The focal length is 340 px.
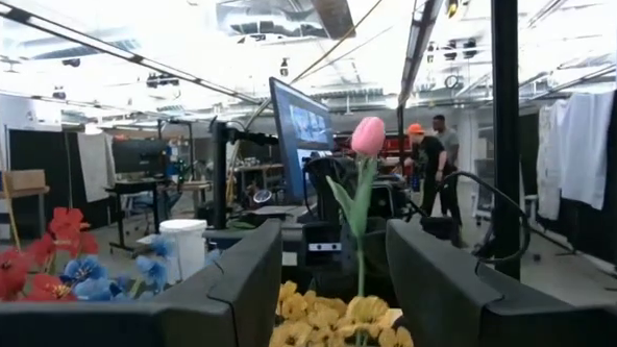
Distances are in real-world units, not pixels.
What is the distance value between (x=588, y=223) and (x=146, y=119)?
573.3 cm

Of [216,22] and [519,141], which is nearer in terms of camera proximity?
[519,141]

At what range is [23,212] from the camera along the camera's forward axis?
3508 millimetres

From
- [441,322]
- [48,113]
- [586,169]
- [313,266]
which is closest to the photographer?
[441,322]

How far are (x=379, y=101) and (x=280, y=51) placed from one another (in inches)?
64.90

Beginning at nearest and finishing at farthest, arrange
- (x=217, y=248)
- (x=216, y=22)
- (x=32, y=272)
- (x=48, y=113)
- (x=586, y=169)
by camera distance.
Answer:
(x=32, y=272) < (x=217, y=248) < (x=586, y=169) < (x=216, y=22) < (x=48, y=113)

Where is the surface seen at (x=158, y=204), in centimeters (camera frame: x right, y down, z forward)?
(-202.3, 42.3, 452.9)

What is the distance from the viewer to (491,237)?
2.173 feet

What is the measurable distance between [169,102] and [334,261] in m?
5.29

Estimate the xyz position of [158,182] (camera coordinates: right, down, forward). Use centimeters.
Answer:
(-195.0, 12.2, 436.6)

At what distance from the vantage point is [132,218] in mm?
4867

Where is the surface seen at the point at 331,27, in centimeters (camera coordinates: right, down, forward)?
(28.3, -177.0, 408.9)

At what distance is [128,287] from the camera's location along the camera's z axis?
30.5 cm

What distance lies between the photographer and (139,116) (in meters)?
5.05

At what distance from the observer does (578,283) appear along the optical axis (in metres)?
2.99

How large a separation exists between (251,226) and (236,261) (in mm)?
1201

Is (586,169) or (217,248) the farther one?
(586,169)

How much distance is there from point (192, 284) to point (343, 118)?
204.91 inches

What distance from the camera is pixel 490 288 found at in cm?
6.3

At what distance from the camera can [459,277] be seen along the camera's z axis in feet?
0.22

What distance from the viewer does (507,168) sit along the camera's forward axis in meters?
0.64

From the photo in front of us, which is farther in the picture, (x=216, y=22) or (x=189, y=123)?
(x=189, y=123)

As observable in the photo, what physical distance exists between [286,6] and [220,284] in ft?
14.04
